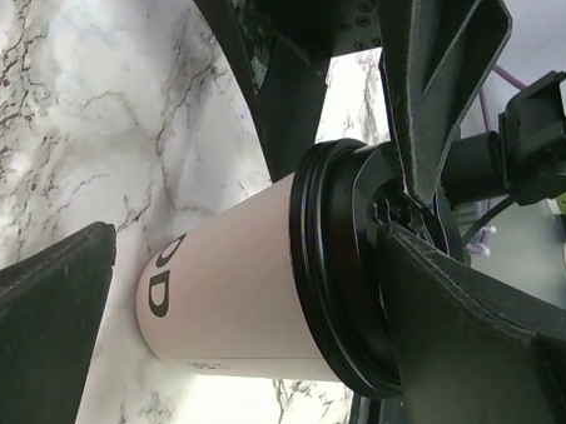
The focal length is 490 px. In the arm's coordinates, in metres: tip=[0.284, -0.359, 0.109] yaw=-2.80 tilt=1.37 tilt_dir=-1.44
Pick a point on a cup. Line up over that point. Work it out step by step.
Cup: at (264, 293)
Spot straight below the gripper: (95, 279)
Offset right in the image: about 0.013 m
Offset up in the image: about -0.015 m
Image right, in the arm's axes = (cos(yaw), sin(yaw)) = (cos(-2.80), sin(-2.80)) = (-0.942, -0.335)
Image up, in the arm's axes = (-sin(yaw), cos(yaw)) = (0.335, -0.942)
Move = offset right * image right + offset up * image up = 0.013 * (-0.942, -0.335) + (-0.015) * (0.335, -0.942) = (-0.017, 0.010) m
New position = tip + move = (0.284, -0.359) + (-0.017, 0.010) = (0.267, -0.349) m
Distance to move = sqrt((-0.017)^2 + 0.010^2) = 0.01972 m
Lined up to begin with (within 0.02 m)? 0.01972 < 0.02, so yes
